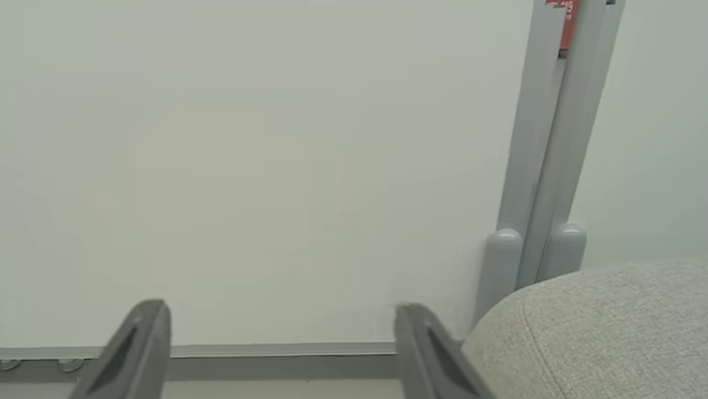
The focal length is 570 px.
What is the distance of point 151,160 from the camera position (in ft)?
1.931

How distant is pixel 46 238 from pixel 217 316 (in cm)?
22.2

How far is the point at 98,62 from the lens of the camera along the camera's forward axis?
1.782ft

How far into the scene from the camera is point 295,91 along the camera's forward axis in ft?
1.893

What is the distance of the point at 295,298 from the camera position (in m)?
0.675

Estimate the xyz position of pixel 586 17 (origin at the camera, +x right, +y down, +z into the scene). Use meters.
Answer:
(0.212, -0.166, 0.587)

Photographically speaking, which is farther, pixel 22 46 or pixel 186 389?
pixel 186 389

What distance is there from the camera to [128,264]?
2.084ft

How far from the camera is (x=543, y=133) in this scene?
628 mm

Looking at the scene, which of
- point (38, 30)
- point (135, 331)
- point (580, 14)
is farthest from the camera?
point (580, 14)

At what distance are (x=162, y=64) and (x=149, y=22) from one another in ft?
0.128

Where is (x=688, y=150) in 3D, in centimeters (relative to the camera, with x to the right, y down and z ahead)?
(34.0, -4.7, 64.8)

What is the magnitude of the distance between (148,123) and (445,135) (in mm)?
305

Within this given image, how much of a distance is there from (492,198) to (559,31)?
0.563 feet

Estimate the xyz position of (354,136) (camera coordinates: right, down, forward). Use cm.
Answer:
(-0.1, -6.3, 60.2)

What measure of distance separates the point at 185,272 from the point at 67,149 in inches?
7.47

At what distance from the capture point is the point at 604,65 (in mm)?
604

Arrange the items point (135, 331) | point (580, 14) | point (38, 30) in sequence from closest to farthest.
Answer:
point (135, 331), point (38, 30), point (580, 14)

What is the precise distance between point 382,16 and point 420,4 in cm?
3.5

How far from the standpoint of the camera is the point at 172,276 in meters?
0.647

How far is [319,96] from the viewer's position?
58.2 cm

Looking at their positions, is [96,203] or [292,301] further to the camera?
[292,301]

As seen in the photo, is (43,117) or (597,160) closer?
(43,117)
